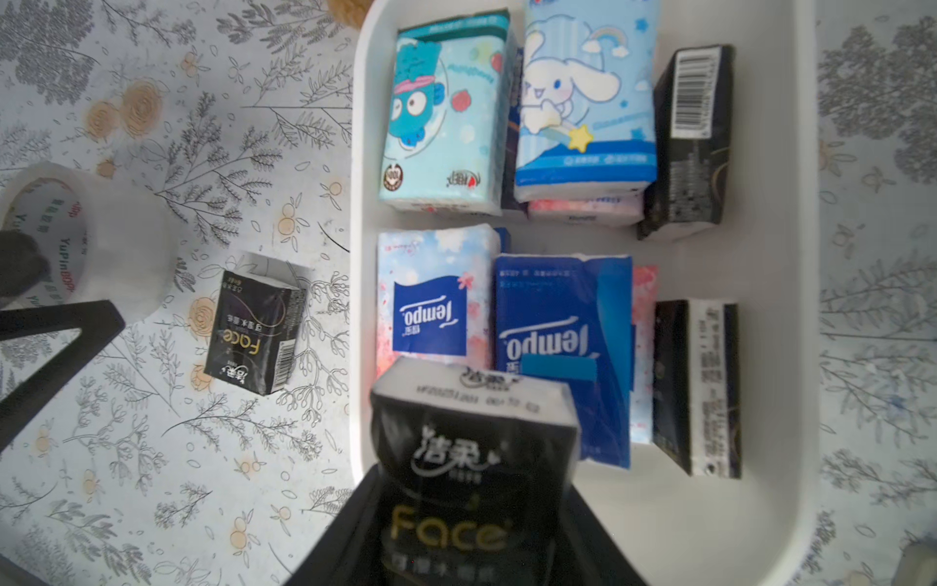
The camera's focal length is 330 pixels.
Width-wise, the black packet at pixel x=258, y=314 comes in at 49 mm.
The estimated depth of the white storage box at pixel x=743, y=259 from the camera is 125 mm.
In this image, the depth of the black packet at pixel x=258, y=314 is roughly 197 mm.
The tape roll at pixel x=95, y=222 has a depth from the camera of 199 mm.
